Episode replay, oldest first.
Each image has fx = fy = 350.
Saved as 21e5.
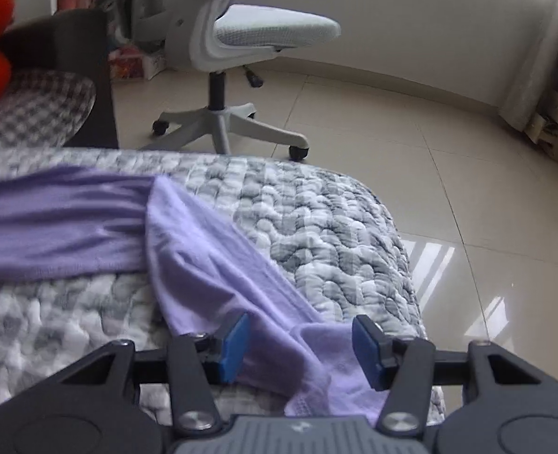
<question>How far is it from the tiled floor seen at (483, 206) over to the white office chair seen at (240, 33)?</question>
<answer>930 millimeters</answer>
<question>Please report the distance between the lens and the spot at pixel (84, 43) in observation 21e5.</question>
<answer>580 millimeters</answer>
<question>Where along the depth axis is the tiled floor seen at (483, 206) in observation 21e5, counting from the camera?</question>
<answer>1035 millimeters</answer>
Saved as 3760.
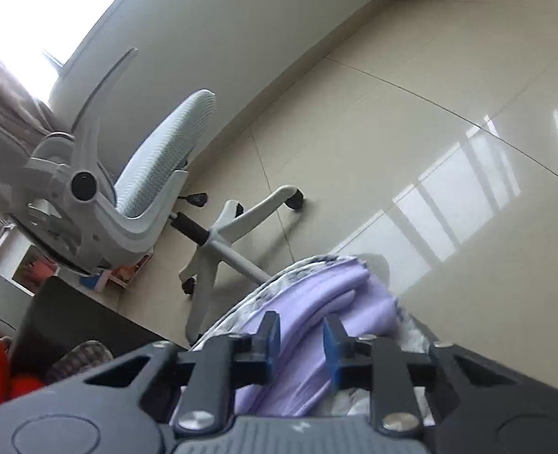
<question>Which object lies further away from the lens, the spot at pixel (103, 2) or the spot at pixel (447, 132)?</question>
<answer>The spot at pixel (103, 2)</answer>
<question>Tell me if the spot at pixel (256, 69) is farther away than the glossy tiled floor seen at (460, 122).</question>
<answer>Yes</answer>
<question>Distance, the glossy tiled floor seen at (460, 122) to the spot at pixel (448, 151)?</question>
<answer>107 millimeters</answer>
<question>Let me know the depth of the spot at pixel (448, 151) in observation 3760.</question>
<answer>763 millimeters</answer>
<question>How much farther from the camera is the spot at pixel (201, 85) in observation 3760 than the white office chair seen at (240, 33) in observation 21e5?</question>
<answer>1162 millimeters</answer>
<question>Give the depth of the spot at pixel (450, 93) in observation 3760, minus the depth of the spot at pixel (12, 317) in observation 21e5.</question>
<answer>713 millimeters</answer>
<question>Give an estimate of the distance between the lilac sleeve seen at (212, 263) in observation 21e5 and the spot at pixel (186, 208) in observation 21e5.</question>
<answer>58 millimeters</answer>
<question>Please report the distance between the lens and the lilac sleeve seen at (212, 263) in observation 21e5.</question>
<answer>200 millimeters</answer>
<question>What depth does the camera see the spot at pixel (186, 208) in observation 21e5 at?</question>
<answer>239 millimeters</answer>
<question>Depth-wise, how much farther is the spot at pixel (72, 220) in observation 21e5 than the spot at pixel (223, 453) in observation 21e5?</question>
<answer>186 millimeters</answer>
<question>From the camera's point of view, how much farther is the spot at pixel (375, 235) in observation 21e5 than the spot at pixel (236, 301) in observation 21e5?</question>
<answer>89 millimeters</answer>
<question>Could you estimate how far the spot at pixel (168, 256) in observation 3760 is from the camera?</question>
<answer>1700 millimeters</answer>
